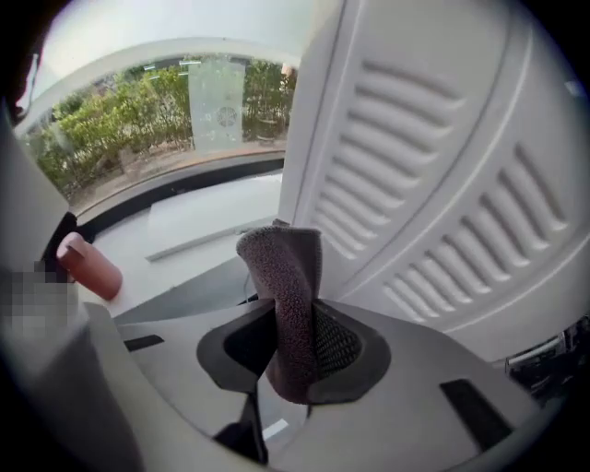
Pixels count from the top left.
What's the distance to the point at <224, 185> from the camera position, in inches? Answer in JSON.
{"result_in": 16.1}
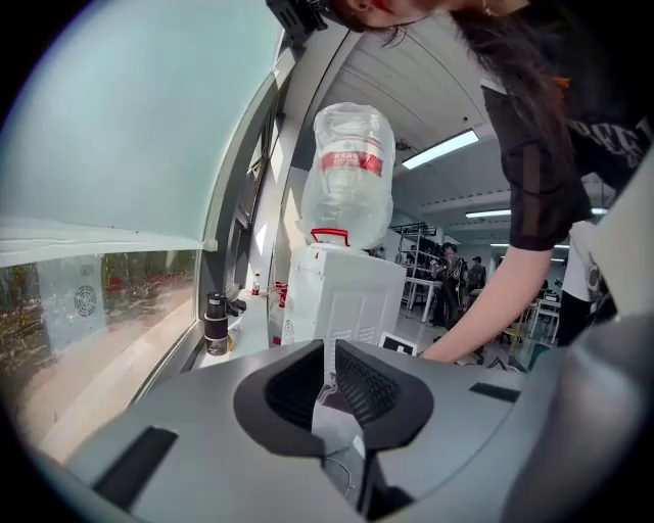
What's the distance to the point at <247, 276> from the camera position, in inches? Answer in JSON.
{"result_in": 60.2}
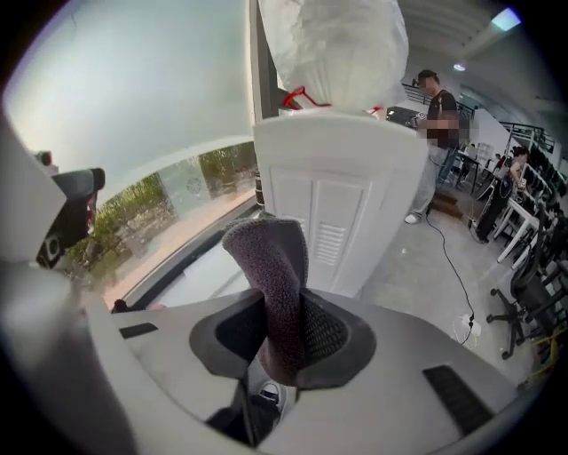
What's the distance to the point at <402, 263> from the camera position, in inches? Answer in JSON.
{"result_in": 34.8}
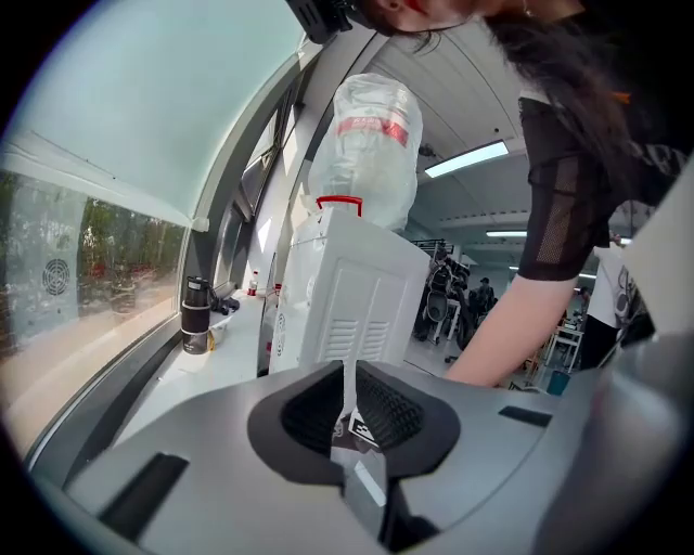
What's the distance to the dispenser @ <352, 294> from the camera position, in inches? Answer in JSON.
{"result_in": 10.8}
